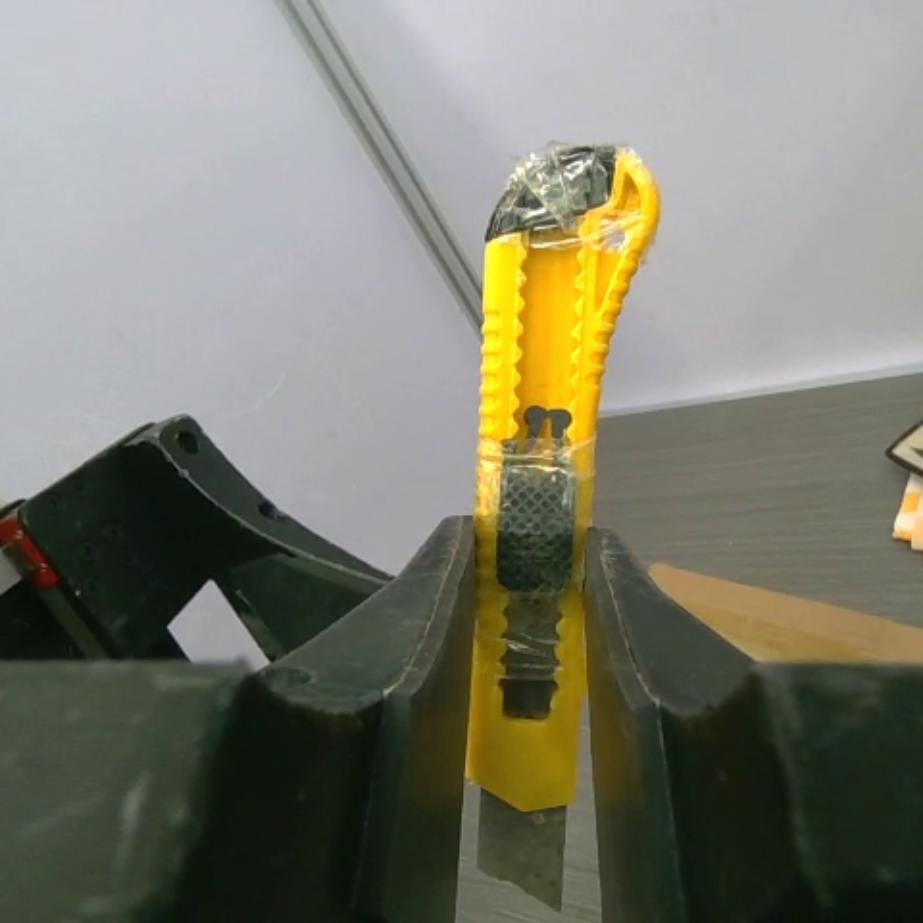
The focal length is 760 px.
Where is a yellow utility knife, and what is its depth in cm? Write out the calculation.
Position in the image: (572, 229)
Endpoints: (490, 793), (584, 146)
Size in the image = sqrt((584 - 490)**2 + (793 - 146)**2) = 654 px
True size ~ 12.6 cm
Distance = focal length * true size / size in the image = 760 * 12.6 / 654 = 14.6 cm
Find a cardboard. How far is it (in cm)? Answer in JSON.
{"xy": [773, 625], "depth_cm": 39.0}
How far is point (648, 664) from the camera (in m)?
0.082
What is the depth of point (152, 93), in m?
0.656
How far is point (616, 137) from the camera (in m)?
0.762
